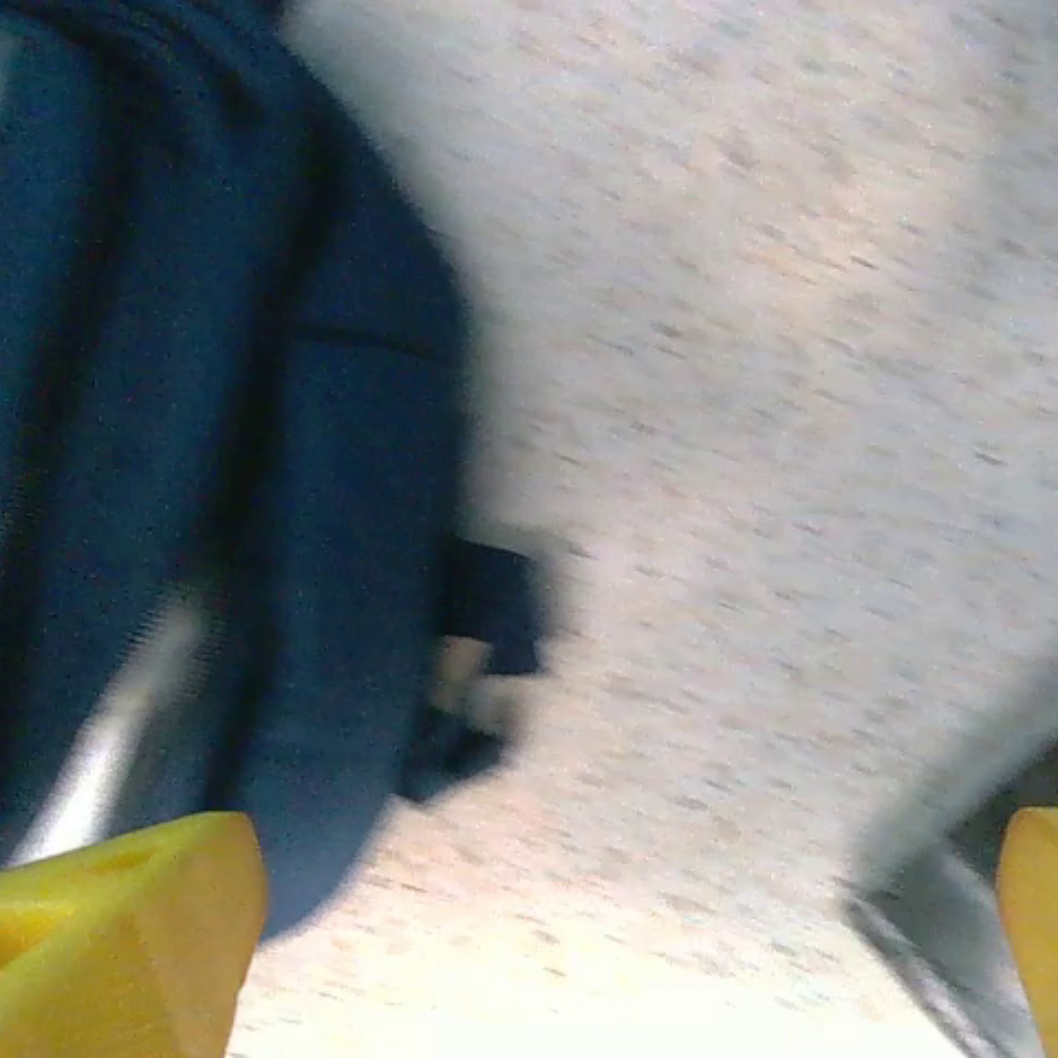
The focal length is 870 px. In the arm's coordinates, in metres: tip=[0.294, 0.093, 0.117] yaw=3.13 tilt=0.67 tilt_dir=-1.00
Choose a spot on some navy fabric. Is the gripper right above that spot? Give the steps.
Navy fabric: at (199, 347)
Going straight down, the gripper lands at: (822, 729)
Offset right in the picture ≈ -0.121 m
Offset up in the picture ≈ 0.086 m
Picture right, in the arm's axes = (cos(yaw), sin(yaw)) = (cos(3.13), sin(3.13)) = (-1.000, 0.012)
Picture up, in the arm's axes = (-sin(yaw), cos(yaw)) = (-0.012, -1.000)
Move = offset right · picture right + offset up · picture up = -0.121 · (-1.000, 0.012) + 0.086 · (-0.012, -1.000) = (0.120, -0.087) m
Goal = tip + move = (0.294, 0.093) + (0.120, -0.087) = (0.414, 0.006) m
Distance to move = √(0.120² + (-0.087)²) = 0.148 m
Lined up (within 0.02 m)? 0.148 ≥ 0.02, so no
